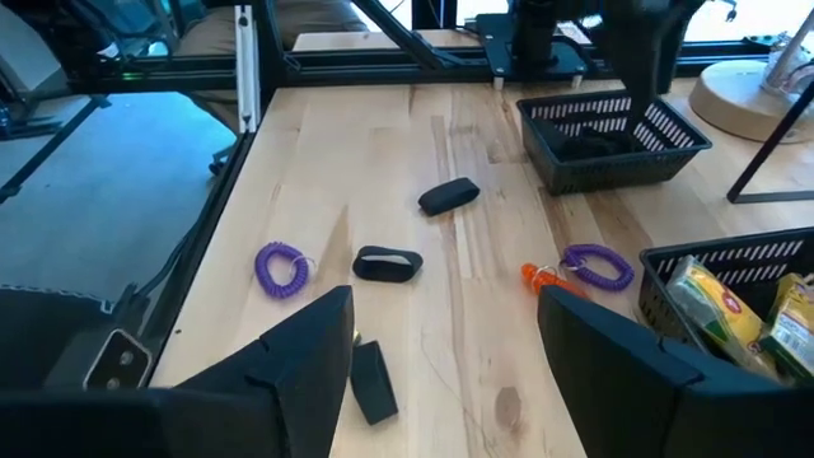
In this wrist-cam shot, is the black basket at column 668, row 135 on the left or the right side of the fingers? right
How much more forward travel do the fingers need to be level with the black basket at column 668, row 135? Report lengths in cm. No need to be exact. 33 centimeters
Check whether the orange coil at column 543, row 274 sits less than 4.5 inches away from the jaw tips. no
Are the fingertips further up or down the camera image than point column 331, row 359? up
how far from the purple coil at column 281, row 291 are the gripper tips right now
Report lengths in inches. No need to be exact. 10 inches
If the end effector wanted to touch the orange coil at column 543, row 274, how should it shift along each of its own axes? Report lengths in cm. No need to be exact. 9 centimeters to the right; 10 centimeters down; 21 centimeters forward
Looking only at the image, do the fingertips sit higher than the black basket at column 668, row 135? no
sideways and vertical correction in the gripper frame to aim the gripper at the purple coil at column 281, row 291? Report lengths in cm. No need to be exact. 12 centimeters to the left; 11 centimeters down
